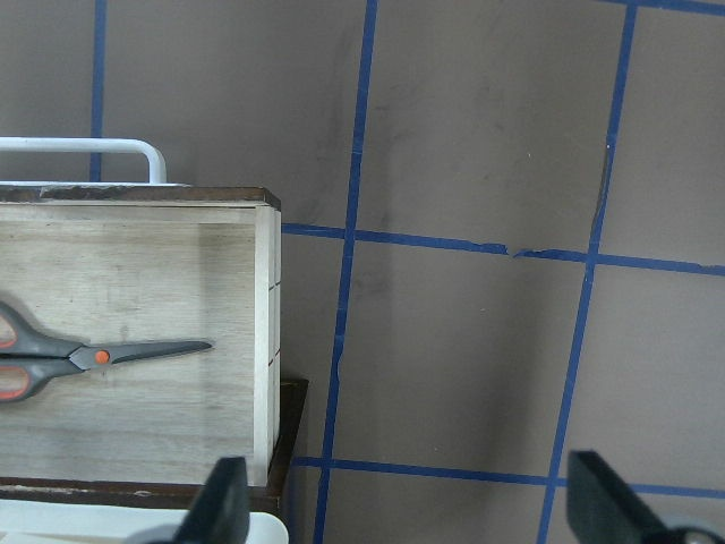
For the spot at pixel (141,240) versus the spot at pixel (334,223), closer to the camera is the spot at pixel (141,240).
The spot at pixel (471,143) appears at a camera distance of 50 cm.
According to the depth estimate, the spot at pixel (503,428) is 54 cm from the camera.
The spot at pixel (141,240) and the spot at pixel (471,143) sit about 31 cm from each other.
